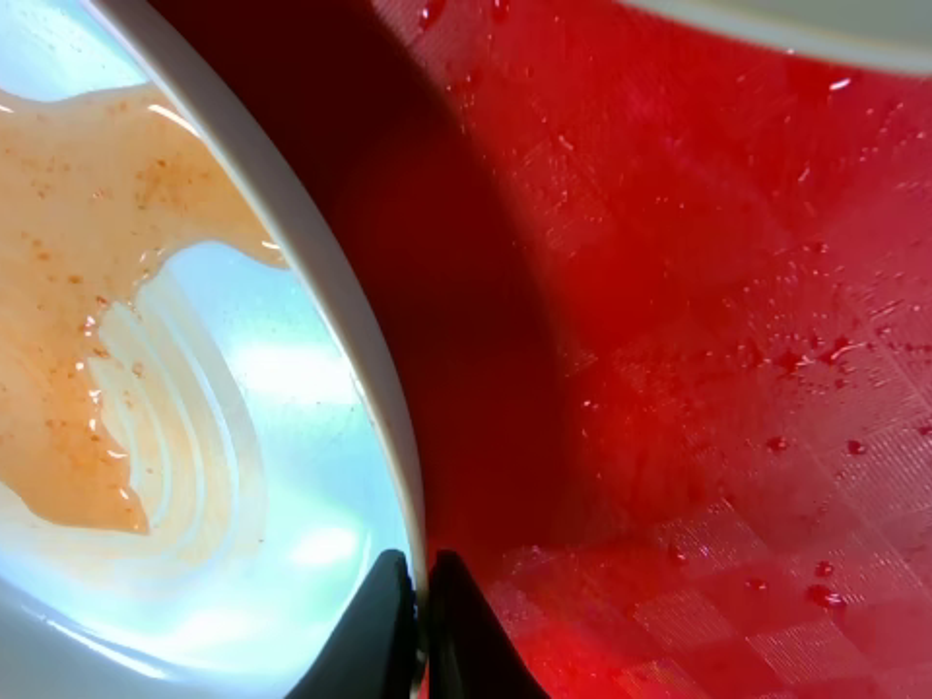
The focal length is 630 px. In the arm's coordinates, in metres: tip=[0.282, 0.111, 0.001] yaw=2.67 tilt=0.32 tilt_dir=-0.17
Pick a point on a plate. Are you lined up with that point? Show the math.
Plate: pixel (30, 134)
Where the gripper would land: (440, 523)
Offset right in the picture ≈ -0.059 m
Offset up in the picture ≈ 0.060 m
Picture right, in the arm's axes = (cos(yaw), sin(yaw)) = (cos(2.67), sin(2.67)) = (-0.891, 0.454)
Picture up, in the arm's axes = (-sin(yaw), cos(yaw)) = (-0.454, -0.891)
Move = offset right × picture right + offset up × picture up = -0.059 × (-0.891, 0.454) + 0.060 × (-0.454, -0.891) = (0.025, -0.080) m
Goal = tip + move = (0.282, 0.111) + (0.025, -0.080) = (0.307, 0.031) m
Distance to move = √(0.025² + (-0.080)²) = 0.084 m
Lined up (within 0.02 m)? 0.084 ≥ 0.02, so no
